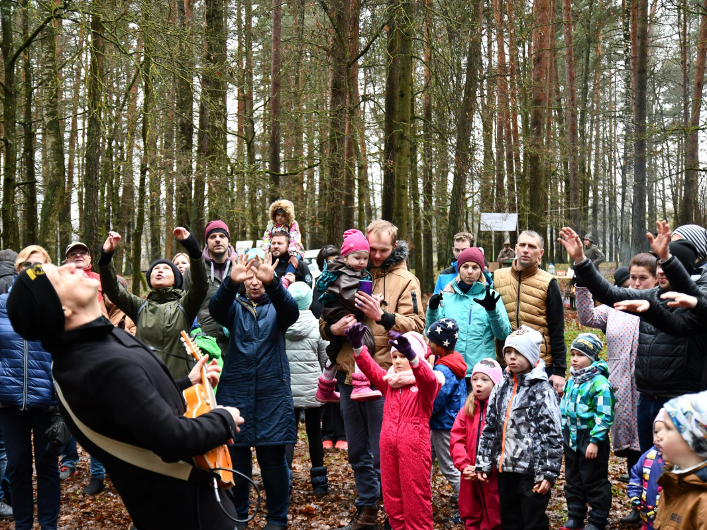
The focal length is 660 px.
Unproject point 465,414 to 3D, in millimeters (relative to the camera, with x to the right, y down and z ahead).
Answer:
(847, 1131, 4977)

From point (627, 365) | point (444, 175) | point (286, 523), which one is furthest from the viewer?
point (444, 175)

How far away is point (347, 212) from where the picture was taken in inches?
533

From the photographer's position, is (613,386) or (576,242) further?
(613,386)

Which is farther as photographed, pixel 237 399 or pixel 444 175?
pixel 444 175

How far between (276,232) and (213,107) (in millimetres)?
2945

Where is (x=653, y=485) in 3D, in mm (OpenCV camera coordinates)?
(1784, 1310, 3920)

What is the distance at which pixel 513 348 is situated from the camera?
4.57 metres

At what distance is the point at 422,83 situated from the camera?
1001 inches

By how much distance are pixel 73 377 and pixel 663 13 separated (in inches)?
736

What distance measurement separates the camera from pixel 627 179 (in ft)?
135

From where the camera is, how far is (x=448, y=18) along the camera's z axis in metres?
9.43

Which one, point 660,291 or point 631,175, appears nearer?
point 660,291

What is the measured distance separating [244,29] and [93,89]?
9058mm

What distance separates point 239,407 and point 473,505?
1854mm

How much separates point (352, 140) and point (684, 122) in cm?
1797

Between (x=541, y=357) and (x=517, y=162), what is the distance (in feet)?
67.0

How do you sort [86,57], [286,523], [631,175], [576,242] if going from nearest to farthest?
[576,242] → [286,523] → [86,57] → [631,175]

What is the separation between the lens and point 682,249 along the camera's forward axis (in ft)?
16.0

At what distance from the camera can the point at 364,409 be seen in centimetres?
524

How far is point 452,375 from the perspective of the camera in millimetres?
5430

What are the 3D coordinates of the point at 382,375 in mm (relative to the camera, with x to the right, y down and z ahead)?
(214, 812, 4830)

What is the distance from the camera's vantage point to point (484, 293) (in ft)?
18.7
